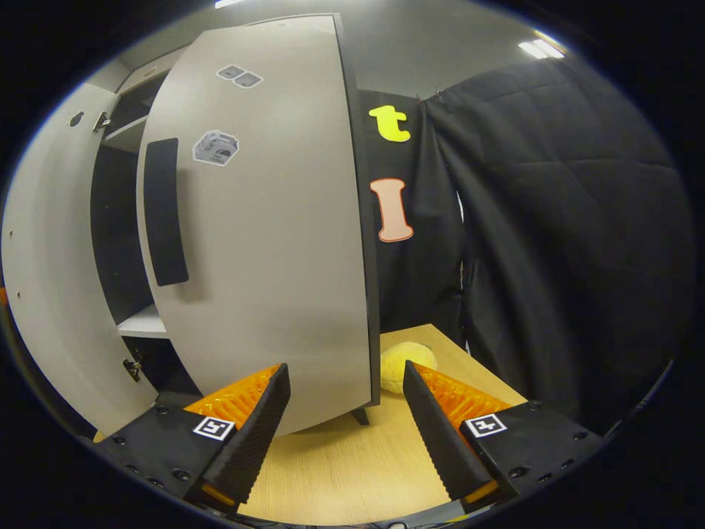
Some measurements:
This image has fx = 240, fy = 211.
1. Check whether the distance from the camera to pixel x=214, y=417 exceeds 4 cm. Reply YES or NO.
YES
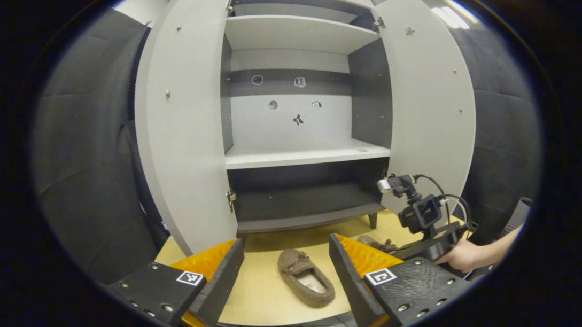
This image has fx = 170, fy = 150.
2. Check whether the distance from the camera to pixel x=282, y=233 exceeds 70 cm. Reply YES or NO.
NO
